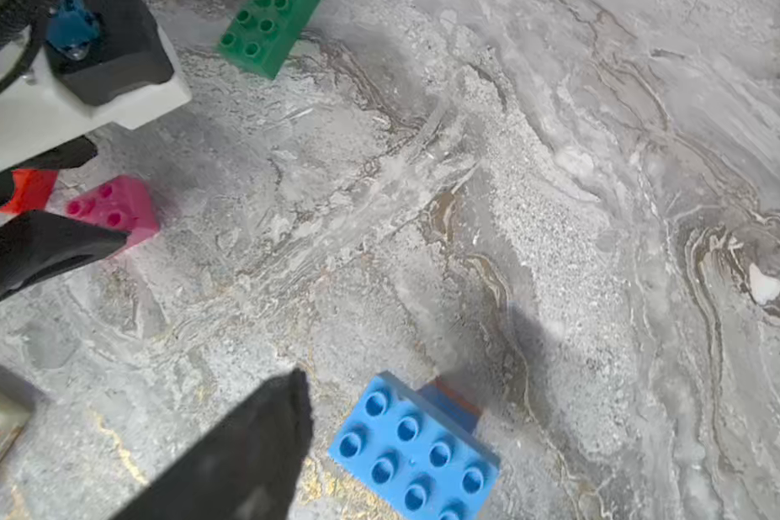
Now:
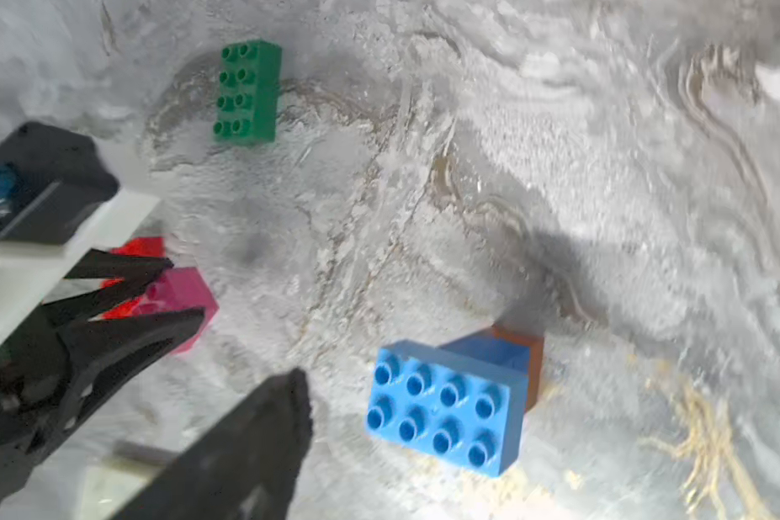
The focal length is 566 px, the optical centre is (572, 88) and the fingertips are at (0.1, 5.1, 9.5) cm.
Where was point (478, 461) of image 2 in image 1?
out of view
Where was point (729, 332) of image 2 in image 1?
[651, 479]
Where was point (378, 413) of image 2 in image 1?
[353, 442]
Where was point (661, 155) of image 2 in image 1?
[650, 297]
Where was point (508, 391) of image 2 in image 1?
[494, 472]
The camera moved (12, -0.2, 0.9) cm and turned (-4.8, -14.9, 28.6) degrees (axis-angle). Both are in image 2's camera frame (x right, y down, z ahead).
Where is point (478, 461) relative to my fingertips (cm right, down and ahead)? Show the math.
Match in image 1: out of view, so can't triangulate
Depth ≈ 21.7 cm
Right of the camera ≈ -3.6 cm
Down from the camera ≈ 13.4 cm
Offset = (right, down, depth) − fingertips = (-3.6, 13.4, 21.7) − (0.1, 5.1, 9.5) = (-3.7, 8.3, 12.2) cm
Would closing now pinch that exact spot? no
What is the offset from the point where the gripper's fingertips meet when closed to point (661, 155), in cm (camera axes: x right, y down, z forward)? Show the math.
Match in image 1: (650, 297)
Lens distortion: small
Corrected for the turn = (650, 297) rotated by (4.8, 14.9, -28.6) degrees = (888, 159)
Disparity in x = 888 − 661 = 227 px
Pixels from centre = 888 − 572 = 316 px
Depth = (focal length × move right − pixels from centre × move ahead) ÷ disparity = (566 × 12 − 316 × 0.9) ÷ 227 = (6792 − 284.4) ÷ 227 = 6507.6 ÷ 227 = 28.7 cm
Right of the camera ≈ 4.5 cm
Down from the camera ≈ 3.2 cm
Offset = (right, down, depth) − fingertips = (4.5, 3.2, 28.7) − (0.1, 5.1, 9.5) = (4.4, -1.9, 19.2) cm
Would closing now pinch that exact spot? no
